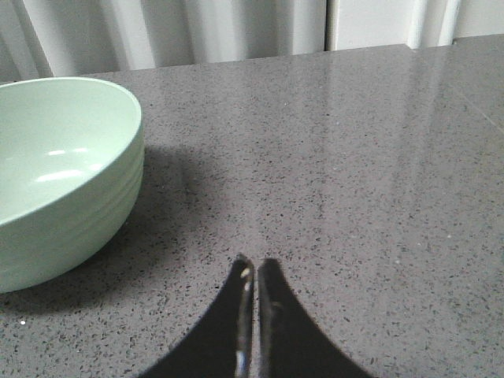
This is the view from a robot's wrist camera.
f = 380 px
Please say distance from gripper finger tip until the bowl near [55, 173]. 30.4 cm
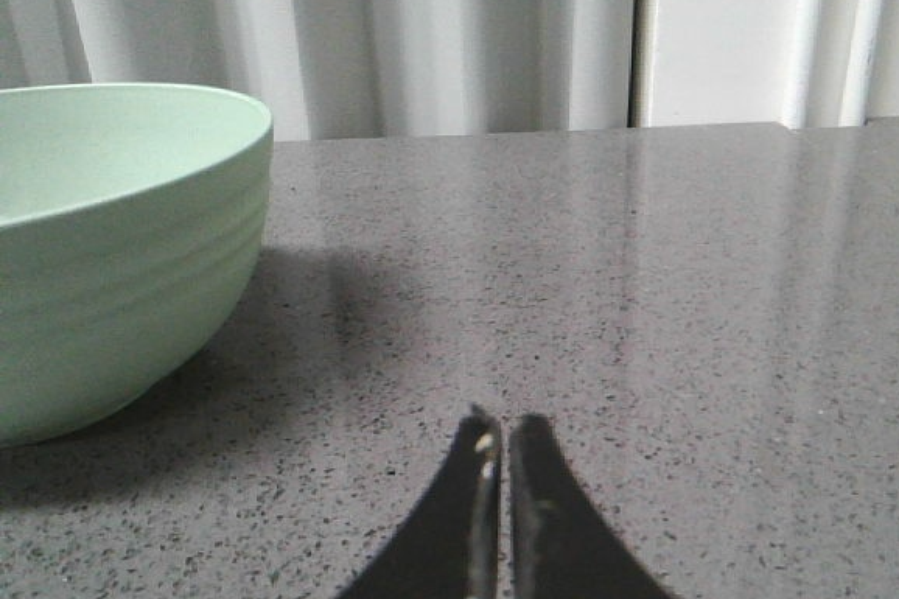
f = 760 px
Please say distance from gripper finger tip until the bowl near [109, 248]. 14.9 cm
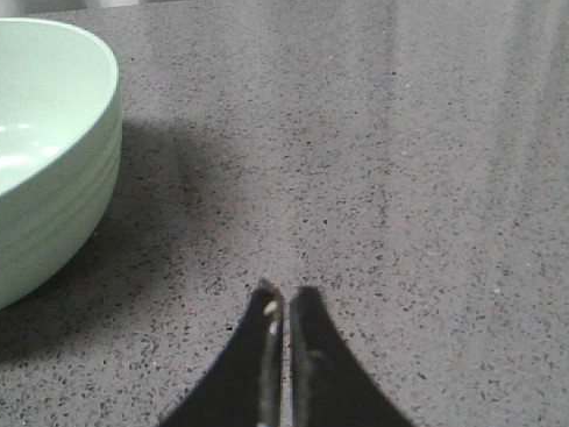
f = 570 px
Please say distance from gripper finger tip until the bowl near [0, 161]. 30.1 cm
